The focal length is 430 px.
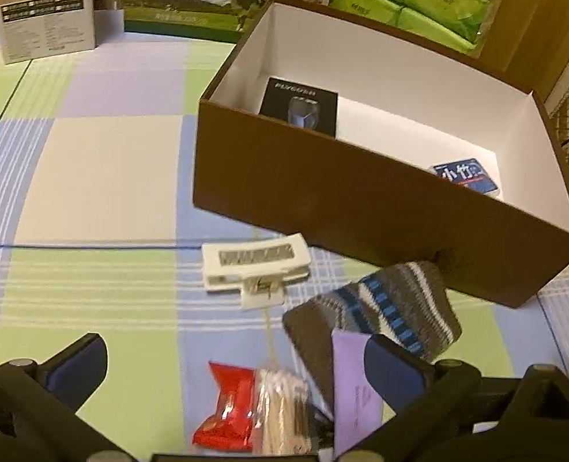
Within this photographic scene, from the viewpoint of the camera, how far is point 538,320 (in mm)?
388

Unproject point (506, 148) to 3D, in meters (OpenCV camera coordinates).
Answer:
(0.294, -0.107, 0.506)

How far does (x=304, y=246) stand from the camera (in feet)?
1.159

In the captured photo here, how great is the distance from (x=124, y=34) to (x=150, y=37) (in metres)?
0.039

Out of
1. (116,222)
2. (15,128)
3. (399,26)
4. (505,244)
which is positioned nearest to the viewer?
(505,244)

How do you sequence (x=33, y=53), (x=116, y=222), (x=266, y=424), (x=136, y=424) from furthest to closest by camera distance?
(x=33, y=53) > (x=116, y=222) > (x=136, y=424) > (x=266, y=424)

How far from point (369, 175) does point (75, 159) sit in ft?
0.926

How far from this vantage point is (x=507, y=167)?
493 millimetres

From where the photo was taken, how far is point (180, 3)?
51.6 cm

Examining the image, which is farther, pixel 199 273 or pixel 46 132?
pixel 46 132

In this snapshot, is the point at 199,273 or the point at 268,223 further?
the point at 268,223

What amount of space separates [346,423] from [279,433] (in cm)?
4.6

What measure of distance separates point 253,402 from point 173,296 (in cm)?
11.5

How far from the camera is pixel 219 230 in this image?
1.231 feet

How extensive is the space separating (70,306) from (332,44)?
0.401m

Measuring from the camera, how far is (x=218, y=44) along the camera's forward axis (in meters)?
0.563

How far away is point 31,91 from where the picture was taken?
0.438 m

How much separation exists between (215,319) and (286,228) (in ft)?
0.337

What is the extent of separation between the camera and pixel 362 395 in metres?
0.267

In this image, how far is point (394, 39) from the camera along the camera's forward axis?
455 millimetres

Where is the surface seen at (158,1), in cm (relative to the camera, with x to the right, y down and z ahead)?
(-16.4, -31.5, 51.0)

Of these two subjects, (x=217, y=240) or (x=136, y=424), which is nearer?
(x=136, y=424)

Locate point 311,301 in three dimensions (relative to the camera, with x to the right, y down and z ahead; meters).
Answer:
(0.021, 0.054, 0.327)
